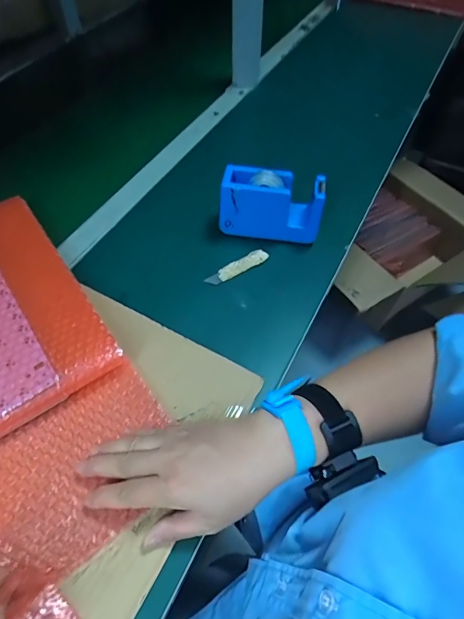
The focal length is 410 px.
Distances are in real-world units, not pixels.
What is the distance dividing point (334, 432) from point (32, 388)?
277mm

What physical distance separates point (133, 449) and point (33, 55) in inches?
36.31

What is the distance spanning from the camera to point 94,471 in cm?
35.0

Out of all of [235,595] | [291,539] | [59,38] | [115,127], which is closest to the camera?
[291,539]

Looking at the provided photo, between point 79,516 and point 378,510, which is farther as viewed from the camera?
point 79,516

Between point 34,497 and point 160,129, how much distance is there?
0.860m

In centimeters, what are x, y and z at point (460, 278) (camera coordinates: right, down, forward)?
(71.1, -9.7, 126.3)

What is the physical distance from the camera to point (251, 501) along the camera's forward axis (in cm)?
32.4

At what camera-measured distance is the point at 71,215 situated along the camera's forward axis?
110.2 centimetres

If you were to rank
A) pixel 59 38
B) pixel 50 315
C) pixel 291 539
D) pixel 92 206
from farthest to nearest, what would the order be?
pixel 92 206
pixel 59 38
pixel 50 315
pixel 291 539

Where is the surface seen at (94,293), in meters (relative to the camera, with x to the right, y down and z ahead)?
(-0.162, -0.019, 0.479)

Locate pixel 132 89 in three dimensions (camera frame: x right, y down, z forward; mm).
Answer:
(-228, -507, 933)

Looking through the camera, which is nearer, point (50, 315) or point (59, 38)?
point (50, 315)

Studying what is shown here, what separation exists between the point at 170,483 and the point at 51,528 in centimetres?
11.6

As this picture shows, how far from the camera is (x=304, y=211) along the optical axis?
0.531 m

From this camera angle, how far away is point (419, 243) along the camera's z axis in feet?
4.375

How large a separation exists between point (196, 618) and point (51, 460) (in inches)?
12.24

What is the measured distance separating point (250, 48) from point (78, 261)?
516 mm

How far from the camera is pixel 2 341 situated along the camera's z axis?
41.0cm

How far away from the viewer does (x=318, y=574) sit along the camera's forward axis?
10.20 inches

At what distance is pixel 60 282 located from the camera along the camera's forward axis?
462 millimetres

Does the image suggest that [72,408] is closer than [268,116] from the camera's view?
Yes

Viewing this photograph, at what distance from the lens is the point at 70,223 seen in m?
1.107
